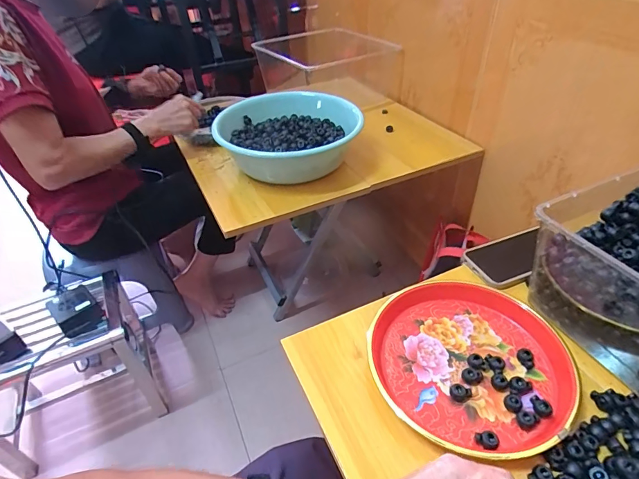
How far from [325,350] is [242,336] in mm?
614

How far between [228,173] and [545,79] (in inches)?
23.27

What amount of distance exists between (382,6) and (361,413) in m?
0.83

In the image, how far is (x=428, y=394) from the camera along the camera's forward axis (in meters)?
0.43

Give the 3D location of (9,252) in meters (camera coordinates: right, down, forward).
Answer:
(-1.189, 0.052, 1.503)

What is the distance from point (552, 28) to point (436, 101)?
0.32 m

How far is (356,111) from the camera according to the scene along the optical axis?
0.76 m

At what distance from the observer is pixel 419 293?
0.52 m

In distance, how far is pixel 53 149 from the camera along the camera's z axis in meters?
0.62

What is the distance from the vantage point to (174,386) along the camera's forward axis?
3.104 ft

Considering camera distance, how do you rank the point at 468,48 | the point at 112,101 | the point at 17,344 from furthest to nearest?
the point at 112,101
the point at 468,48
the point at 17,344

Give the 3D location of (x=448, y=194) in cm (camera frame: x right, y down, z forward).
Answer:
(32.8, -11.5, 99.7)

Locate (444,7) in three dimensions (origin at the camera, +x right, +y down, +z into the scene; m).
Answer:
(0.241, -0.447, 0.753)

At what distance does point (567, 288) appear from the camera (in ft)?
1.46

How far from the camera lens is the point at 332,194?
2.392ft

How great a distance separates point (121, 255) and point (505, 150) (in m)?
0.84

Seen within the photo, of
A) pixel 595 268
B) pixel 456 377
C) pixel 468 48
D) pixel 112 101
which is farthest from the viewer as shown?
pixel 112 101

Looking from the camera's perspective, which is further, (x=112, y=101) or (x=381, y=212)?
(x=381, y=212)

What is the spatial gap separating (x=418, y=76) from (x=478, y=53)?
0.18 m

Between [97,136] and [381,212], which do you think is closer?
[97,136]

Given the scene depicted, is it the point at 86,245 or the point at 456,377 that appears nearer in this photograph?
the point at 456,377

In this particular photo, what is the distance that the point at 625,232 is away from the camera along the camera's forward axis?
1.554ft

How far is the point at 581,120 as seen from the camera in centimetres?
62.9
